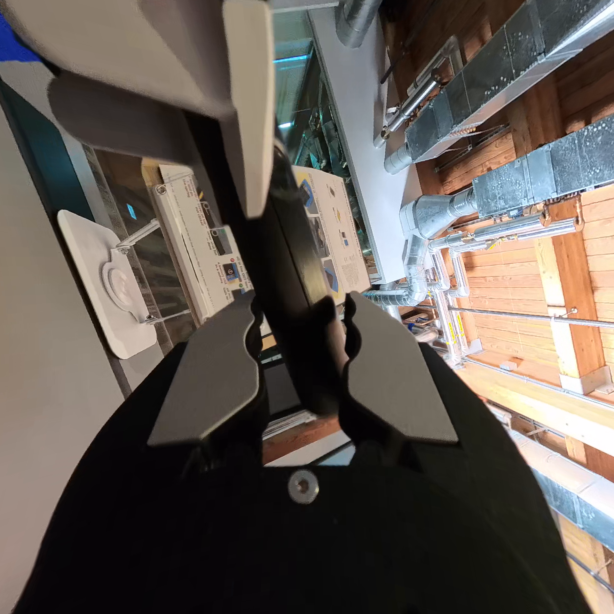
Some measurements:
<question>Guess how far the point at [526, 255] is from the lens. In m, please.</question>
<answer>About 2.47 metres from the camera.</answer>
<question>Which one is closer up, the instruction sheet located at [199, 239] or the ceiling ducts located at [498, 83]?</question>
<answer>The instruction sheet is closer to the camera.</answer>
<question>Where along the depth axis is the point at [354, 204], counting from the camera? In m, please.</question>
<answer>3.74 metres or so.</answer>
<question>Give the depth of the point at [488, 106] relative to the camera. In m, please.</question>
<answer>I'd say 1.74 metres.</answer>
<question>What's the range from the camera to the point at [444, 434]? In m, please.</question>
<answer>0.06 metres or so.</answer>
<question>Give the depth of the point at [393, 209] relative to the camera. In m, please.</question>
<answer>Close to 2.98 metres.</answer>
